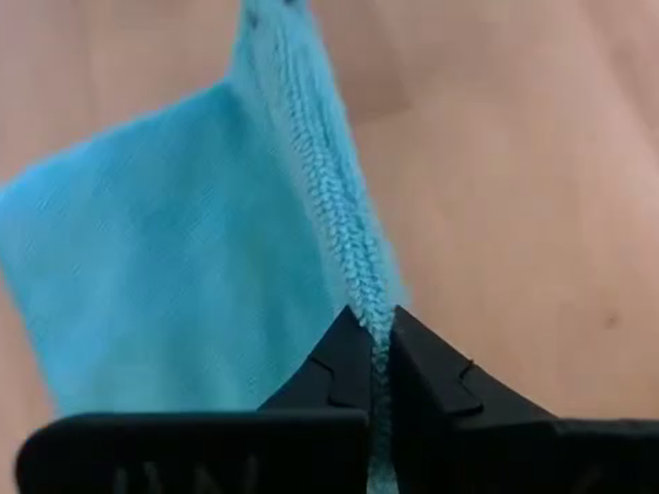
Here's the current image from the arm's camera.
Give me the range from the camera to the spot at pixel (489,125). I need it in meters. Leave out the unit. 0.199
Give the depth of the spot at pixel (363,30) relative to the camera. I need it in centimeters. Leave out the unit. 21.4
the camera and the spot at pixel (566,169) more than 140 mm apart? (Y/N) Y
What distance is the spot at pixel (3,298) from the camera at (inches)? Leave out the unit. 7.4
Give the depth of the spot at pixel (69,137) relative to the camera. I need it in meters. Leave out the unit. 0.205
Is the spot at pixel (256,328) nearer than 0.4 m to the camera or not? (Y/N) Y
